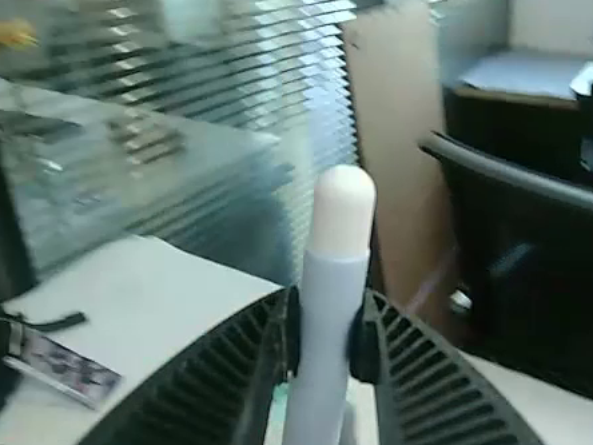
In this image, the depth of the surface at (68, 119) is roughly 0.828 meters.
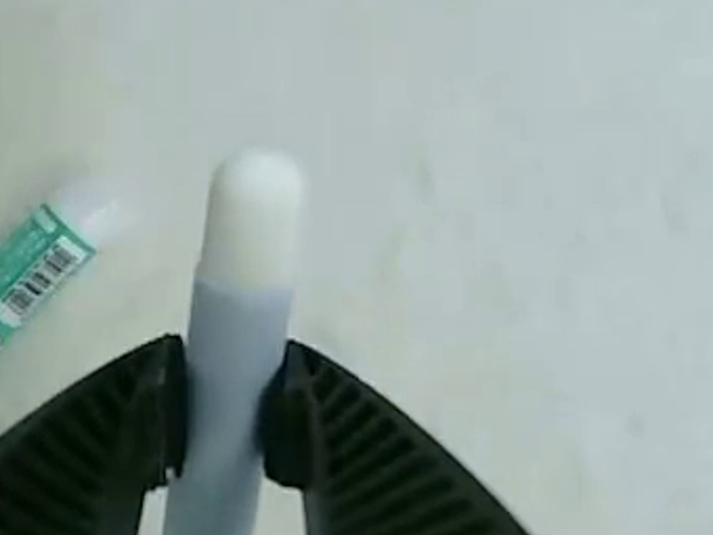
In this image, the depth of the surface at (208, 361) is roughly 0.133 meters.
